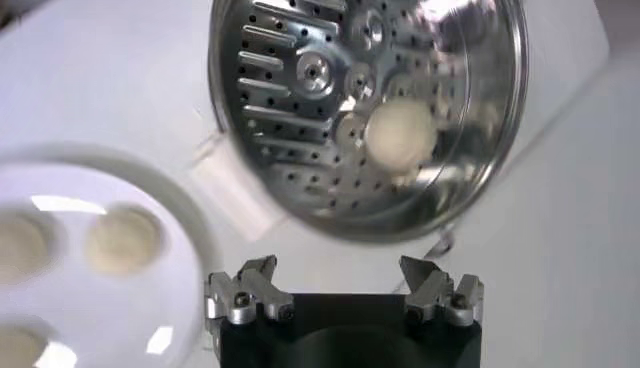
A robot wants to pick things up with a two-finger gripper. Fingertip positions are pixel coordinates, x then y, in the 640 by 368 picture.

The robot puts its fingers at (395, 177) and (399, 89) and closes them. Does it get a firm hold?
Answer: Yes

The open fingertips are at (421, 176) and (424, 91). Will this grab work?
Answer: No

